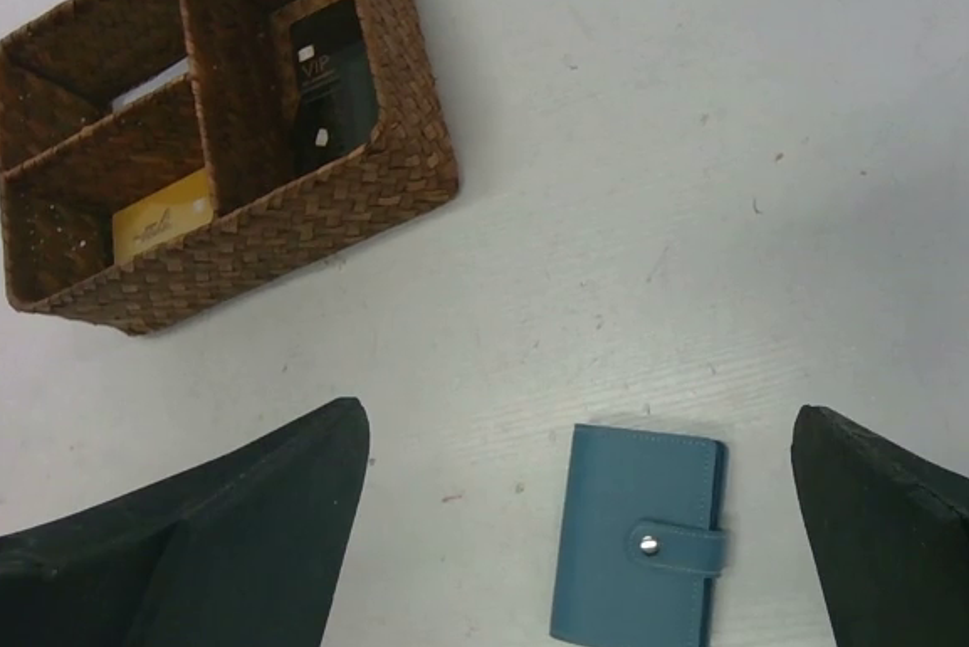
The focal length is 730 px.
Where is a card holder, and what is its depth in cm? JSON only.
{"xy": [642, 536], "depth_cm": 34.2}
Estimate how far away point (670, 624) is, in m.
0.335
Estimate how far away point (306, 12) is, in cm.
48.2
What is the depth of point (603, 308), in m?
0.392
